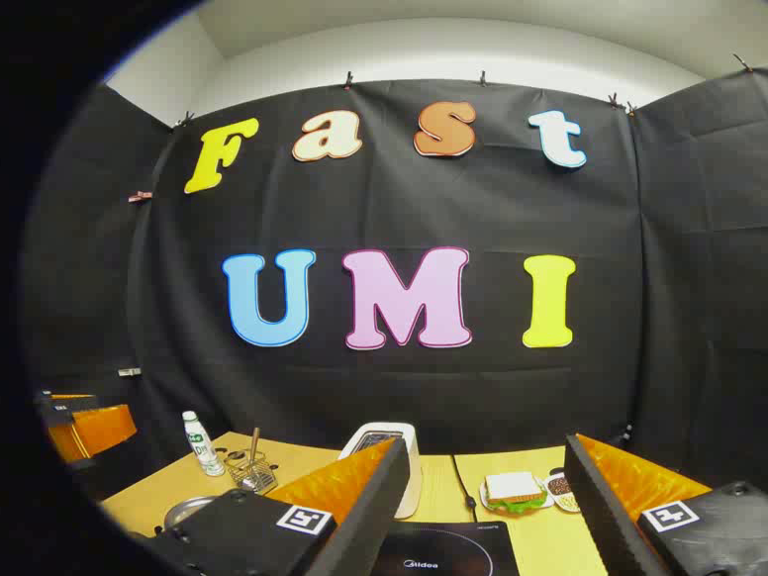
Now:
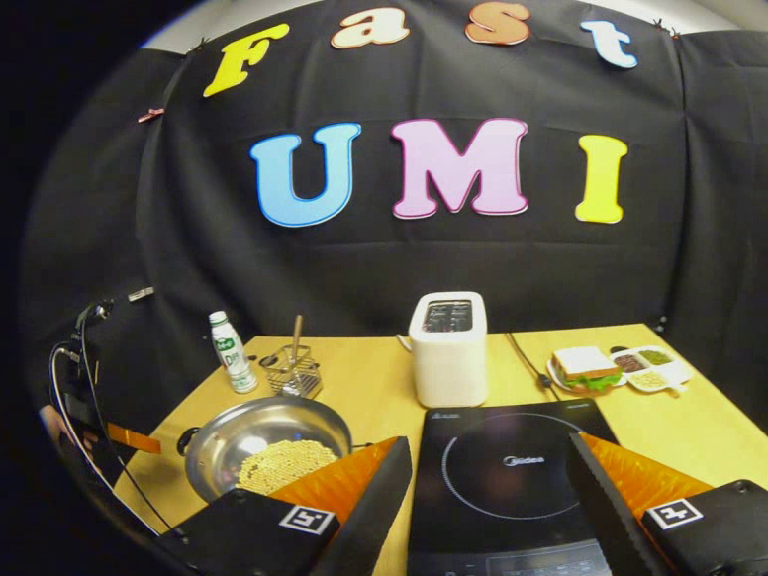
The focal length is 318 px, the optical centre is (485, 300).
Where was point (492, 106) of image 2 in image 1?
[436, 231]
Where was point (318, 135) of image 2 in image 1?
[279, 259]
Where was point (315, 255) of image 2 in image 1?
[279, 373]
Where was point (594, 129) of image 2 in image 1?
[539, 248]
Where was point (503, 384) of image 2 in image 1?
[433, 501]
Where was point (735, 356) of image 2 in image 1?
[704, 460]
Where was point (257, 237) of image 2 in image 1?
[230, 345]
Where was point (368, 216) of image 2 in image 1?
[324, 343]
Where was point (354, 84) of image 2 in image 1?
[311, 205]
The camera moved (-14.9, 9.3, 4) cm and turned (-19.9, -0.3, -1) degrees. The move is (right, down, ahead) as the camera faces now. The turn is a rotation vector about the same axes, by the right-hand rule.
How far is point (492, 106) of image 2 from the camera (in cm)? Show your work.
Same point in image 1: (436, 231)
Lens distortion: too large to triangulate
Depth by eye ≈ 71.0 cm
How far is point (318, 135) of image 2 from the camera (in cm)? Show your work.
Same point in image 1: (279, 259)
Lens distortion: too large to triangulate
Depth by eye ≈ 66.5 cm
